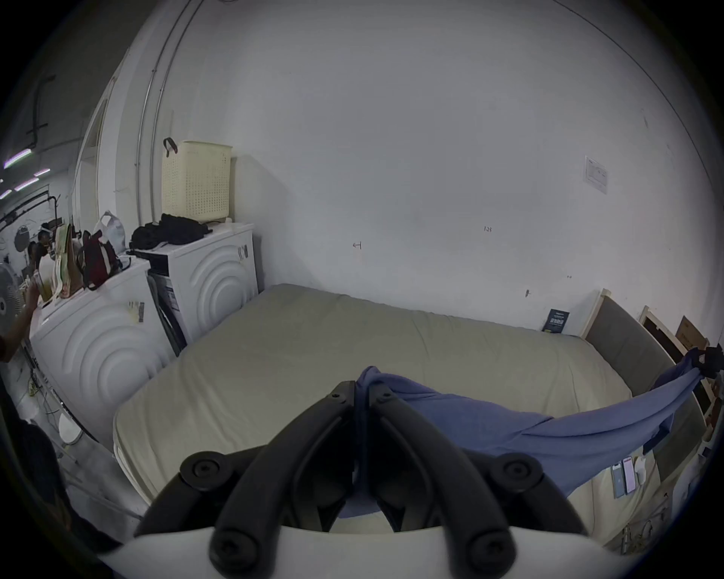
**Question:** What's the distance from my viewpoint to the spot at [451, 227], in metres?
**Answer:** 0.95 metres

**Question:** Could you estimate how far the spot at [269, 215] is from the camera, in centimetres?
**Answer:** 116 centimetres

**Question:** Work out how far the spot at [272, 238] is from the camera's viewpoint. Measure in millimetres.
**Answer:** 1217 millimetres

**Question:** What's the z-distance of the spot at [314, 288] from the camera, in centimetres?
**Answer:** 128 centimetres

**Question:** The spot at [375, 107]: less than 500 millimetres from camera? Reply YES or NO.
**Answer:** NO

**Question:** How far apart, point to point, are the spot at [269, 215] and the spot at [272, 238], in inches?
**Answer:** 6 inches

